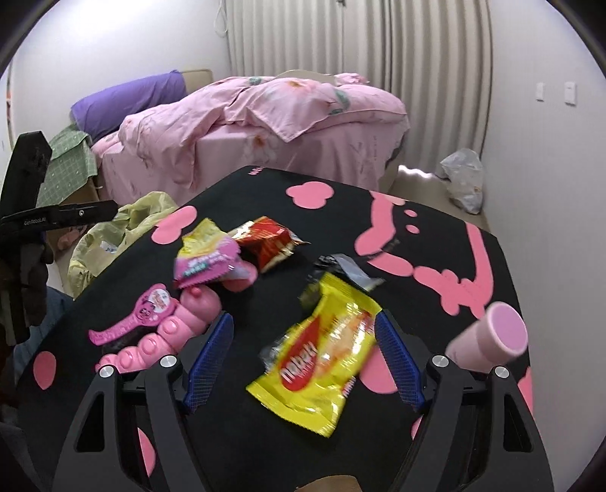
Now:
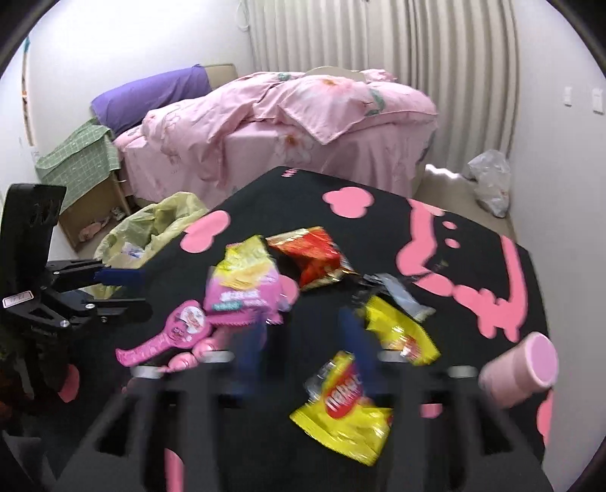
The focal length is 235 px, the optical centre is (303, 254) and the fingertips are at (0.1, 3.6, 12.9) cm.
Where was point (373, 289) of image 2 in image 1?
[328, 268]
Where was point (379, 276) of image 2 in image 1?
[334, 256]
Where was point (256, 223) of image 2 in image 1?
[223, 217]
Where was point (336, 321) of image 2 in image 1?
[290, 296]
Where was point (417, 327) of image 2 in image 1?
[371, 301]
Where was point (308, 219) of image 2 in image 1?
[270, 211]
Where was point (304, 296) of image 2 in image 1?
[264, 278]
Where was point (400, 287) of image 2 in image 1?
[353, 265]
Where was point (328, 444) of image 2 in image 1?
[284, 416]
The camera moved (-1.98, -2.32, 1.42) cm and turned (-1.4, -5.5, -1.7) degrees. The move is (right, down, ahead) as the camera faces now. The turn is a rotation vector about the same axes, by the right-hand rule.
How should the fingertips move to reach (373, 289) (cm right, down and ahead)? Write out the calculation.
Match in image 1: (328, 268)
Lens distortion: small
Corrected for the turn = (328, 268) rotated by (1.4, 5.5, 1.7) degrees = (351, 263)
Shift in y = 263 - 289 = -26 px
Pixels from centre = 263 - 254 = 9 px
Depth = (focal length * move down - pixels from centre * move ahead) / shift = (235 * (-2.32) - 9 * 1.42) / (-26) = (-545.2 - 12.78) / (-26) = -557.98 / (-26) = 21.5 cm
Right of the camera ≈ 6.6 cm
Down from the camera ≈ 3.3 cm
Offset = (right, down, depth) - fingertips = (6.6, 3.3, 21.5) - (0.1, 3.6, 12.9) = (6.5, -0.3, 8.6) cm
Between the fingers? no
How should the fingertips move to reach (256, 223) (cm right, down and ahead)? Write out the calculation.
Match in image 1: (223, 217)
Lens distortion: too large to triangulate
Depth ≈ 31.0 cm
Right of the camera = (x - centre x) * depth / focal length = (256 - 303) * 31.0 / 235 = -6.2 cm
Down from the camera = (y - centre y) * depth / focal length = (223 - 254) * 31.0 / 235 = -4.1 cm
Offset = (right, down, depth) - fingertips = (-6.2, -4.1, 31.0) - (0.1, 3.6, 12.9) = (-6.3, -7.7, 18.1) cm
Between the fingers? no
